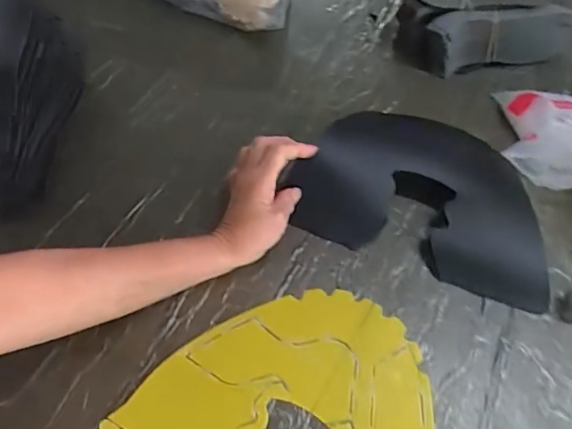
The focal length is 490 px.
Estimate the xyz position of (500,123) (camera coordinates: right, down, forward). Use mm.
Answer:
(283, -120, 661)

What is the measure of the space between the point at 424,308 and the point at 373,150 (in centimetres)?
17.5

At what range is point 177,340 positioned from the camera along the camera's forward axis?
0.44 meters

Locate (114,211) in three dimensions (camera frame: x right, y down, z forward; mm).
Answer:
(-216, -4, 615)

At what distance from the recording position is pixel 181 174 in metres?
0.62

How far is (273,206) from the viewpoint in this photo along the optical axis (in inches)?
18.43

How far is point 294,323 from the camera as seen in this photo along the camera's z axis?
1.496 ft

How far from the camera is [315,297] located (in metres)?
0.47

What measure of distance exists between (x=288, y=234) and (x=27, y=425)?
287 millimetres

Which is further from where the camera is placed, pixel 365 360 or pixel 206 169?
pixel 206 169

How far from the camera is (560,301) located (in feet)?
1.55

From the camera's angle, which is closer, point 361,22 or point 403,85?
point 403,85

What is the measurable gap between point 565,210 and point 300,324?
12.28 inches

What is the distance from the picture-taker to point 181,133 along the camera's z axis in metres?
0.63

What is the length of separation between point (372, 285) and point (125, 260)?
0.759ft

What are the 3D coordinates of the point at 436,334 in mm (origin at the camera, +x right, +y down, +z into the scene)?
(137, 110, 456)

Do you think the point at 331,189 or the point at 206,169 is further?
the point at 206,169

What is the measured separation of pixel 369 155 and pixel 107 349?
32.6 cm

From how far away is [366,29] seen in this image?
688 millimetres

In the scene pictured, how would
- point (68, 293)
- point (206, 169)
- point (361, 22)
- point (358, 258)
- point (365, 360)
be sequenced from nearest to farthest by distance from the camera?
point (68, 293) < point (365, 360) < point (358, 258) < point (206, 169) < point (361, 22)

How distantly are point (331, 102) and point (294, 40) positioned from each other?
0.448 ft

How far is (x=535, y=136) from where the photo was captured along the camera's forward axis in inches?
21.12

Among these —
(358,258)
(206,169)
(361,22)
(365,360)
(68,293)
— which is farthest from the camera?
(361,22)
